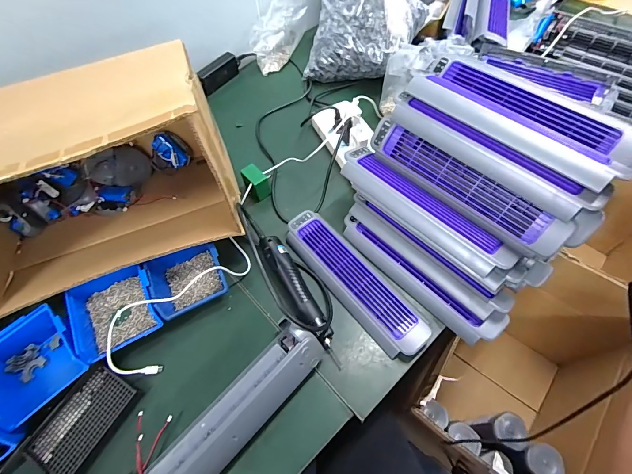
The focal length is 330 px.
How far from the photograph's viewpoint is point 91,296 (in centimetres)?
55.8

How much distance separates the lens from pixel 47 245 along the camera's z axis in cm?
63.7

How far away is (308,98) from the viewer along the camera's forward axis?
2.711ft

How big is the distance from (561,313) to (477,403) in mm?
426

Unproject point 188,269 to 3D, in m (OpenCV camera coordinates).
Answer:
(-0.233, 0.058, 0.608)

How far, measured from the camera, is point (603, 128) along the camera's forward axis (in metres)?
0.426

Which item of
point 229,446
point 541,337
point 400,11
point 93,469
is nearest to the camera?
point 229,446

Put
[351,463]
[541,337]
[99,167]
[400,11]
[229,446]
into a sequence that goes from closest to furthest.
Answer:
1. [229,446]
2. [351,463]
3. [99,167]
4. [400,11]
5. [541,337]

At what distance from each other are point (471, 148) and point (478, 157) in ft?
0.053

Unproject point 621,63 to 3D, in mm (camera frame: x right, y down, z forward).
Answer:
(699, -398, 763)

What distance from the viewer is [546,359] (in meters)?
1.144

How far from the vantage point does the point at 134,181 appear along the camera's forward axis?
0.705 metres

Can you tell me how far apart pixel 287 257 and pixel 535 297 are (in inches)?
33.90

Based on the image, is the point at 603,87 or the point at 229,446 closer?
the point at 229,446

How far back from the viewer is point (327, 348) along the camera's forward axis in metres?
0.513

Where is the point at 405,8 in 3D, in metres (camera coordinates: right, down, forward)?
(0.204, -0.520, 0.758)

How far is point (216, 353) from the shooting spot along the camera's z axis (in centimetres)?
53.8

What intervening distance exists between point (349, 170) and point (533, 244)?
0.290 m

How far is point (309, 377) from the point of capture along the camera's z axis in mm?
498

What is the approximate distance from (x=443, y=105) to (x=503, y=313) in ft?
1.040

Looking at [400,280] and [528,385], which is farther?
[528,385]

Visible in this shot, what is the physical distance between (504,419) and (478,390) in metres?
0.398

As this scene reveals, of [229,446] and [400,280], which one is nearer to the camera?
[229,446]
